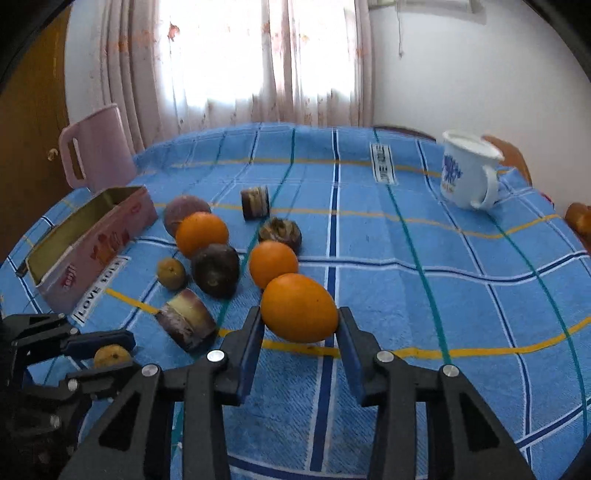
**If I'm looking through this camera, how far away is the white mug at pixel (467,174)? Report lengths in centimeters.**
23

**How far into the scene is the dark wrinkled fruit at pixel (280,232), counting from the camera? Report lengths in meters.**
0.19

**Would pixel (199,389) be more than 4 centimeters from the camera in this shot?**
yep

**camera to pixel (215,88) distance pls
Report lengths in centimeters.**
98

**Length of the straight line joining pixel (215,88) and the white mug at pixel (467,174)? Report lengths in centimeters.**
132

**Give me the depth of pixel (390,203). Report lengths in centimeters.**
26

